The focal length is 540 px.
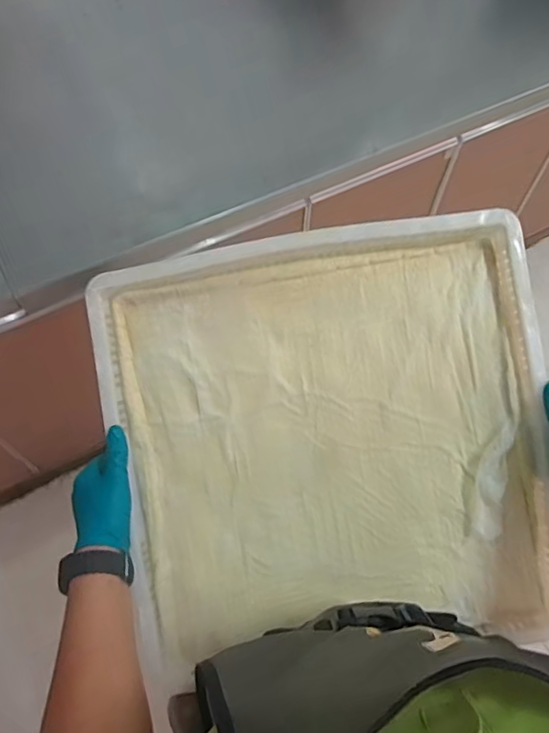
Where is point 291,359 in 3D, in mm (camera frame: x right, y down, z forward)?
(21, -6, 621)

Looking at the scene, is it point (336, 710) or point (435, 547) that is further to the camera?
point (435, 547)

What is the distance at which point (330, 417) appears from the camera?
62.2cm

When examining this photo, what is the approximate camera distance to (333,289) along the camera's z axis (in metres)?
0.61

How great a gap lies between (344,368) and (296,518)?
0.604 feet

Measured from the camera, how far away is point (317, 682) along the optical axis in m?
0.33

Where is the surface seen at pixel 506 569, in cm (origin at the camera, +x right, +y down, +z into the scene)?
(26.4, 23.1, 59.0)

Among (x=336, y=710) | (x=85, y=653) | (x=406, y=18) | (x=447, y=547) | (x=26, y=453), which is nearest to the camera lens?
(x=336, y=710)

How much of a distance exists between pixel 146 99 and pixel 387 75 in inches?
28.04

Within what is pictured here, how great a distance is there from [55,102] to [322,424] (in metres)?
1.14

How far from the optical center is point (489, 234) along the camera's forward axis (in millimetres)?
604

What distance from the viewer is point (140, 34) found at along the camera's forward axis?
1.46 metres

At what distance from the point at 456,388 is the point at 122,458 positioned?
0.38 metres

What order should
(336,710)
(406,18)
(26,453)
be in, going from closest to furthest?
(336,710), (26,453), (406,18)

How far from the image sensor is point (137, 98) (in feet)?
4.65

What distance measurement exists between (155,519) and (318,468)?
0.20m

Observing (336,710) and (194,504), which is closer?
(336,710)

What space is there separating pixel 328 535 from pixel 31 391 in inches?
34.60

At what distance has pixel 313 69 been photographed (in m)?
1.61

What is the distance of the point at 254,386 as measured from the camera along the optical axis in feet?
2.03

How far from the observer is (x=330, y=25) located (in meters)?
1.61

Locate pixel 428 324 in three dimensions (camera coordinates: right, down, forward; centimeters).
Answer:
(17.5, -4.6, 60.8)

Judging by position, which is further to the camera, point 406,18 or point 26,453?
point 406,18
